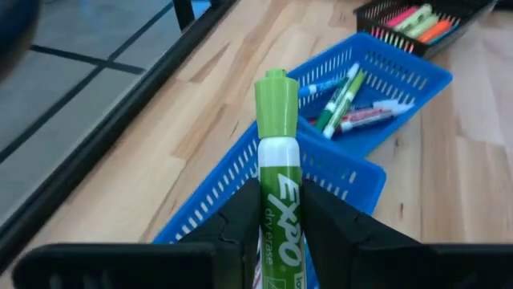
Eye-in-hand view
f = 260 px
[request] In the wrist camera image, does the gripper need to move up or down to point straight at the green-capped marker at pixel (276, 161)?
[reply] up
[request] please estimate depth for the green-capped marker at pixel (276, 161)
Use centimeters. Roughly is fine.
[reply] 10
